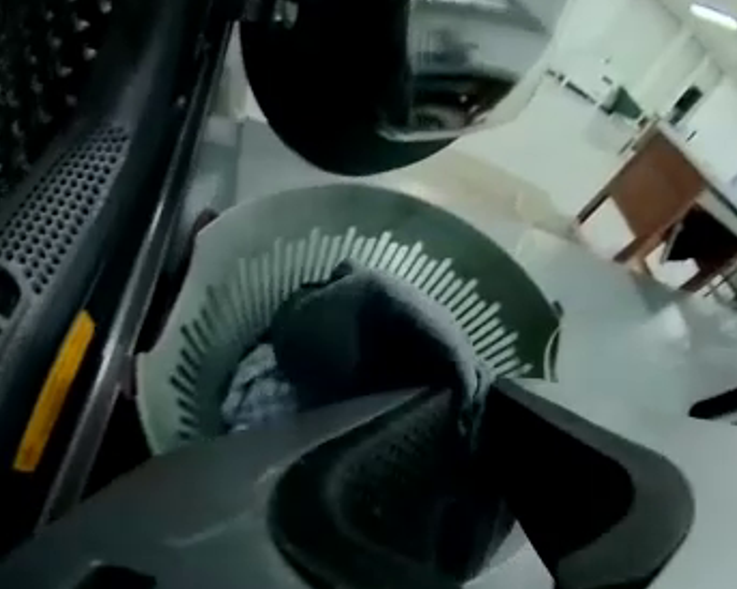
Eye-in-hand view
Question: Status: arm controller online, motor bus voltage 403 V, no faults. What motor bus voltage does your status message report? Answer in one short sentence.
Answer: The reported motor bus voltage is 403 V.

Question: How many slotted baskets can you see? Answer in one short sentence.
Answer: I can see one slotted basket.

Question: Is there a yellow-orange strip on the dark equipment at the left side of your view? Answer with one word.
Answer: Yes

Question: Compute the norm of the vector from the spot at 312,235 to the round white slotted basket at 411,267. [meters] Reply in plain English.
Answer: About 0.130 m.

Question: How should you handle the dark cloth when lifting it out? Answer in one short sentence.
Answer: Grip the fabric firmly and lift it slowly so it does not snag on anything.

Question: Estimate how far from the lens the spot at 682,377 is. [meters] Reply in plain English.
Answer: Depth: 0.737 m.

